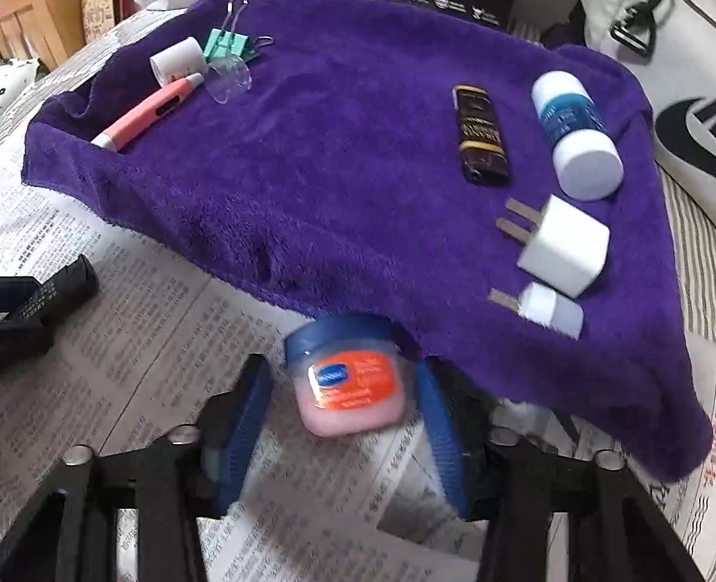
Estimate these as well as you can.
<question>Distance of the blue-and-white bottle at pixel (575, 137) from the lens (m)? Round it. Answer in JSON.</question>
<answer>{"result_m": 0.14}</answer>
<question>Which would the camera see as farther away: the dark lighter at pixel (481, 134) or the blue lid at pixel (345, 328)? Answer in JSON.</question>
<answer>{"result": "dark lighter"}</answer>
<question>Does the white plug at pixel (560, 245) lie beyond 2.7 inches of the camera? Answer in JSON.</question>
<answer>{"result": true}</answer>
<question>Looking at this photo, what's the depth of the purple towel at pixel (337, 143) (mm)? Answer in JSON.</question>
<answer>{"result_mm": 173}</answer>
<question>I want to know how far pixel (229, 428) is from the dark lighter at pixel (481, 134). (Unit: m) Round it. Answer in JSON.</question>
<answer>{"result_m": 0.17}</answer>
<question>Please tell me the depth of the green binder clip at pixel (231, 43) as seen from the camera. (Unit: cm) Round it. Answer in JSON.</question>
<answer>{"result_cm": 20}</answer>
